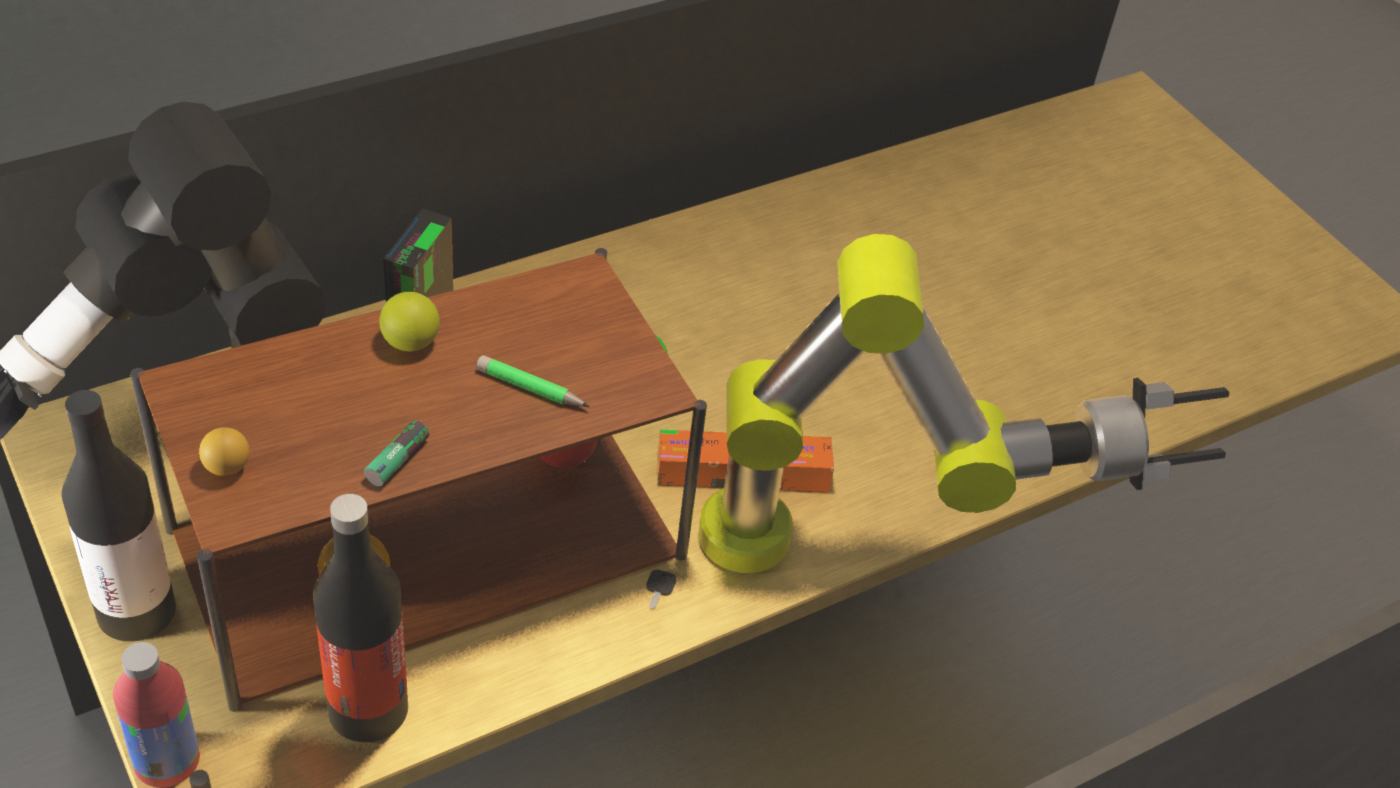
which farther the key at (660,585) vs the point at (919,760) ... the point at (919,760)
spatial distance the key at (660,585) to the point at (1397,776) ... 1.0 m
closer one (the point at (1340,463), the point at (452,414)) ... the point at (452,414)
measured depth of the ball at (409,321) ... 1.6 m
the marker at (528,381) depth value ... 1.6 m
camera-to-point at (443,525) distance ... 1.8 m
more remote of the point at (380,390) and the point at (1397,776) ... the point at (1397,776)
